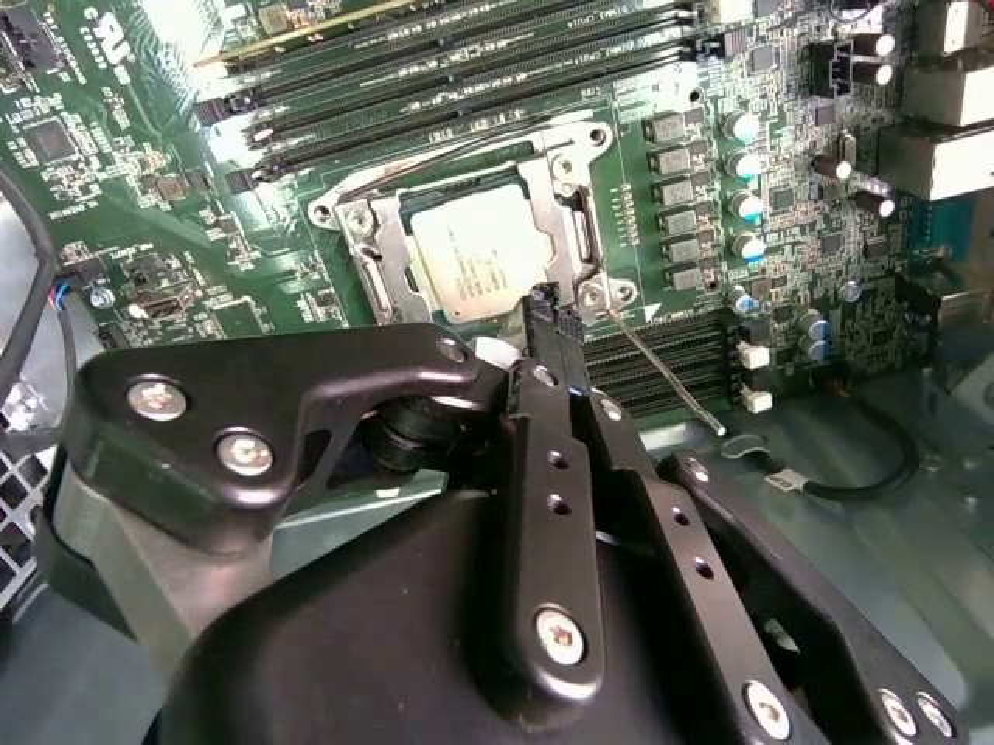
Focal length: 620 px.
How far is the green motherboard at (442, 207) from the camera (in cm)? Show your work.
Physical size ≈ 29.8 cm
Opposite edges: (38, 207), (912, 207)
Size in pixels = 912 − 38 = 874 px
Depth = focal length × physical size ÷ size in pixels = 620 × 29.8 ÷ 874 = 21.1 cm
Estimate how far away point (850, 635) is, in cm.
8.9
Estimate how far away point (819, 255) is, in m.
0.220
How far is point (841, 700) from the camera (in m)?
0.082
